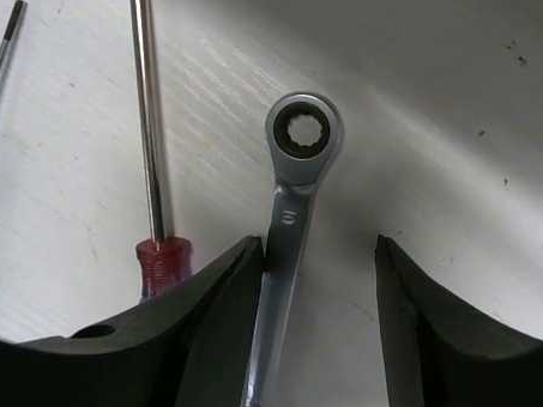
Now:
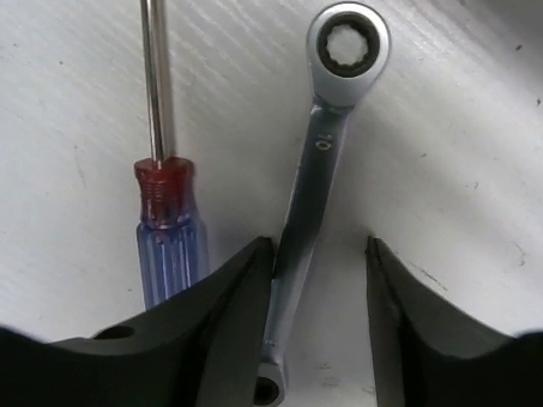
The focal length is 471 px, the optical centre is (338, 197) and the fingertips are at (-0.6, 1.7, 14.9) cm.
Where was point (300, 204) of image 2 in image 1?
[271, 276]
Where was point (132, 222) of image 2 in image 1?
[137, 295]
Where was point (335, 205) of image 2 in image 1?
[306, 277]
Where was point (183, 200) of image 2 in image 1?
[181, 277]
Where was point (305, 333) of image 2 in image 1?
[294, 397]
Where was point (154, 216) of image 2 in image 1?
[153, 292]
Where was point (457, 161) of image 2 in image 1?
[431, 236]
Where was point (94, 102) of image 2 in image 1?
[103, 190]
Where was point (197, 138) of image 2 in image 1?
[192, 221]
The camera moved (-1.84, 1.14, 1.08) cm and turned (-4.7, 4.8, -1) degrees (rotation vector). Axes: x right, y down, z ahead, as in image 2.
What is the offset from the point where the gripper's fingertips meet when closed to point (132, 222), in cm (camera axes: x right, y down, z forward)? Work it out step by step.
Same point in image 1: (137, 295)
Lens distortion: small
Without the rotation = (137, 295) rotated by (4.7, -4.8, 1) degrees = (90, 254)
Shift in x = 90 − 132 = -42 px
Pixels from centre = 90 − 338 = -248 px
Depth = (focal length × move right − pixels from centre × move ahead) / shift = (471 × (-1.84) − (-248) × 1.08) / (-42) = (-866.64 − (-267.84)) / (-42) = -598.8 / (-42) = 14.3 cm
Right of the camera = (x − centre x) × depth / focal length = (132 − 338) × 14.3 / 471 = -6.3 cm
Down from the camera = (y − centre y) × depth / focal length = (222 − 197) × 14.3 / 471 = 0.8 cm
From the fingertips = (right, down, depth) − fingertips = (-6.3, 0.8, 14.3) − (-0.6, 1.7, 14.9) = (-5.7, -0.9, -0.6) cm
Would the fingertips close on that exact spot? no
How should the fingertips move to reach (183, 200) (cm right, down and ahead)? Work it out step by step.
Same point in image 1: (181, 277)
Lens distortion: small
Without the rotation = (181, 277) rotated by (4.7, -4.8, 1) degrees = (137, 236)
Shift in x = 137 − 183 = -46 px
Pixels from centre = 137 − 338 = -201 px
Depth = (focal length × move right − pixels from centre × move ahead) / shift = (471 × (-1.84) − (-201) × 1.08) / (-46) = (-866.64 − (-217.08)) / (-46) = -649.56 / (-46) = 14.1 cm
Right of the camera = (x − centre x) × depth / focal length = (183 − 338) × 14.1 / 471 = -4.6 cm
Down from the camera = (y − centre y) × depth / focal length = (200 − 197) × 14.1 / 471 = 0.1 cm
From the fingertips = (right, down, depth) − fingertips = (-4.6, 0.1, 14.1) − (-0.6, 1.7, 14.9) = (-4.0, -1.6, -0.8) cm
Would the fingertips close on that exact spot? maybe
